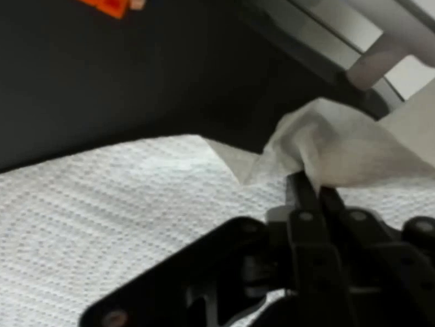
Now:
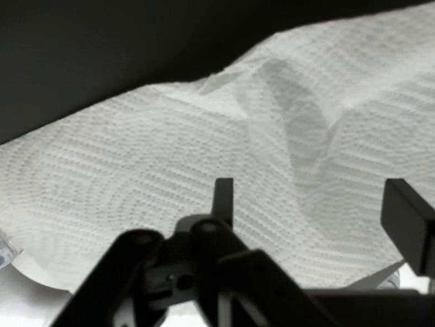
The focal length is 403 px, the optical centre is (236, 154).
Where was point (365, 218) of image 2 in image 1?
hidden
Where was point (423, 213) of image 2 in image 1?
on the gripper
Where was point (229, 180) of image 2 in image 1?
moved
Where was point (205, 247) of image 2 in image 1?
on the gripper
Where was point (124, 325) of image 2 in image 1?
on the gripper
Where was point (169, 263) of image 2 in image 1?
on the gripper
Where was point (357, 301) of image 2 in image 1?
on the gripper
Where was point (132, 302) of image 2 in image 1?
on the gripper
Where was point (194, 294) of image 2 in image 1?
on the gripper
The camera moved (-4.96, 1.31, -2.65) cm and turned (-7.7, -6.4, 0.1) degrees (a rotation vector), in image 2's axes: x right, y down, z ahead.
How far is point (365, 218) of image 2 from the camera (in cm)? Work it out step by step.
Same point in image 1: hidden, so can't triangulate
Depth by eye ≈ 21.9 cm
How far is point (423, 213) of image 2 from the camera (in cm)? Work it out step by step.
Same point in image 1: it moves with the camera, so can't triangulate
Depth by eye ≈ 13.3 cm
